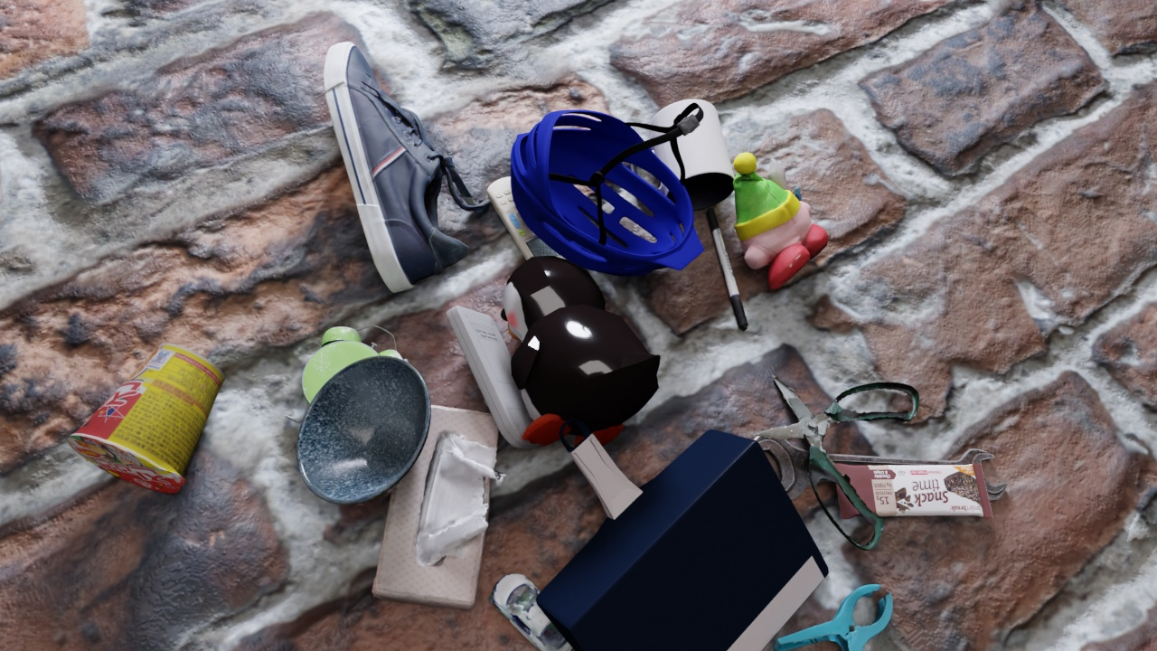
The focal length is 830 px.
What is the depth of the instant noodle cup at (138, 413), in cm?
75.6
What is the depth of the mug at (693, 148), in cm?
93.9
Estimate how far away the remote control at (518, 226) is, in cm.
91.2
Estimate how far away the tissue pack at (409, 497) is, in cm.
76.3
